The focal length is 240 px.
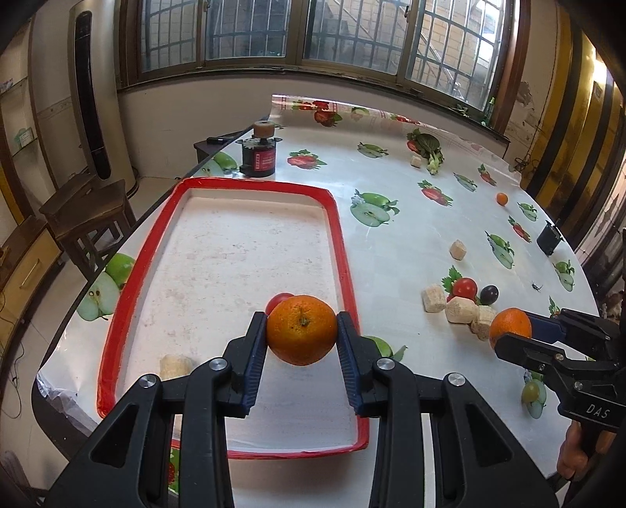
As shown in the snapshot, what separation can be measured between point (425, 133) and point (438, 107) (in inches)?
30.62

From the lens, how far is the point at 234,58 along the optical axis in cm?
111.5

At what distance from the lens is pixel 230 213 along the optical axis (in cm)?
30.1

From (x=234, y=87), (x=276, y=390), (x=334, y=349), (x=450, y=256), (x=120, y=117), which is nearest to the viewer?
(x=276, y=390)

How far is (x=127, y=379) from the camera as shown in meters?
0.15

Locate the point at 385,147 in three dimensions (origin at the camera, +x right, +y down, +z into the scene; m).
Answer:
(0.221, -0.285, 0.561)

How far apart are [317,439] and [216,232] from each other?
9.51 inches

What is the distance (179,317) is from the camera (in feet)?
0.66

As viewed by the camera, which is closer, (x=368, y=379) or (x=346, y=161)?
(x=368, y=379)

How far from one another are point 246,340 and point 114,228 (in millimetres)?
1665

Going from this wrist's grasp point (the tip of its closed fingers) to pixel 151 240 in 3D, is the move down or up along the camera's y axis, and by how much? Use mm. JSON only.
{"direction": "up", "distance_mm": 52}

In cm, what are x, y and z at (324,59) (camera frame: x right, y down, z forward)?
(14.3, -121.2, 111.8)

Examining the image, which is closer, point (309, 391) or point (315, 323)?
point (315, 323)

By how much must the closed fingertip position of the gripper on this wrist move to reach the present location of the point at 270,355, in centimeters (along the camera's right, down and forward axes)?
(-2.5, 4.9, 6.1)

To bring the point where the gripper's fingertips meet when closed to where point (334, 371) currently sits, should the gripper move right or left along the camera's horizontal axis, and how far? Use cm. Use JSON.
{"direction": "right", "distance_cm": 2.9}

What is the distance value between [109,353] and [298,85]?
1.44m

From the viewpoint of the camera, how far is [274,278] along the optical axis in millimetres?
245

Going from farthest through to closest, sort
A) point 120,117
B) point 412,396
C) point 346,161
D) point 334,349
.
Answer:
1. point 120,117
2. point 346,161
3. point 334,349
4. point 412,396

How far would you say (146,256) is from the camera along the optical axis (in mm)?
212

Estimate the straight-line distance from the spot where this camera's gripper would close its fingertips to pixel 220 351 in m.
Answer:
0.10

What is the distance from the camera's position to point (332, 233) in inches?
11.28

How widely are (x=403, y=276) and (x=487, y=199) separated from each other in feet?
1.44

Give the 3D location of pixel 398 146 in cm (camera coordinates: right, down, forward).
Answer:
(26.9, -30.3, 57.8)

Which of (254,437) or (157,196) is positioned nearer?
(254,437)

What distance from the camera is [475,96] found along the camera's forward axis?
3.319 feet

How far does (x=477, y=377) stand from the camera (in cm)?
18.2

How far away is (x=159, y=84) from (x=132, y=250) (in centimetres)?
170.9
